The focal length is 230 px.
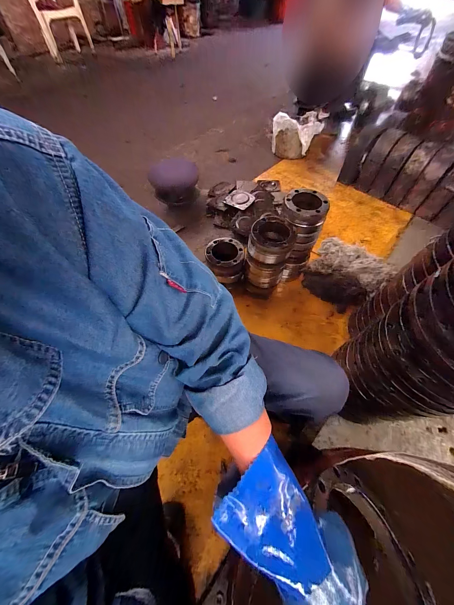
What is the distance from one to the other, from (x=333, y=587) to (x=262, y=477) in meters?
0.107

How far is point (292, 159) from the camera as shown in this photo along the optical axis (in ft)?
4.906

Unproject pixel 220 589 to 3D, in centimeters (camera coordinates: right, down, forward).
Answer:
(-1.5, 66.3, 53.8)

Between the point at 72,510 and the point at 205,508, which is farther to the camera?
the point at 205,508

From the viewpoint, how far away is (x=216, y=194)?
1330mm

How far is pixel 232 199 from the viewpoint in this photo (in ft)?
4.080

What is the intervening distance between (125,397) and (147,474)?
0.116 metres

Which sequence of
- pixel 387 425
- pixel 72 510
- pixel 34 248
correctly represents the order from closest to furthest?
1. pixel 34 248
2. pixel 72 510
3. pixel 387 425

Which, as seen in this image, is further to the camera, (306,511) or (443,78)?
(443,78)

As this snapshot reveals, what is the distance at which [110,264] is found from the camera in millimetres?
173

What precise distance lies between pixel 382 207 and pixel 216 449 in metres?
1.391

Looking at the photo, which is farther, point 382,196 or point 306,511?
point 382,196

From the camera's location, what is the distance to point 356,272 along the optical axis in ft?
3.183

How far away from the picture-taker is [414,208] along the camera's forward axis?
1.174 m

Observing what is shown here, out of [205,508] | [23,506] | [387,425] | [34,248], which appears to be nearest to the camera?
[34,248]

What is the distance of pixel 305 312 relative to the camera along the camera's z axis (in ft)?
3.214

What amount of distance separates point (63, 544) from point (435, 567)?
587mm

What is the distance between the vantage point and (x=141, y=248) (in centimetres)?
19.0

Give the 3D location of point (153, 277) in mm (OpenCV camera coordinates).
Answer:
(-62, -21, 198)

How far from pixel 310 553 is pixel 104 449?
22.8 centimetres

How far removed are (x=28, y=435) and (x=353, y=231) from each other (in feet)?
4.475

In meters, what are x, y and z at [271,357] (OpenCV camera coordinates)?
(0.084, 0.105, 0.445)

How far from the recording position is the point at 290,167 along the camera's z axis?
1.471 m
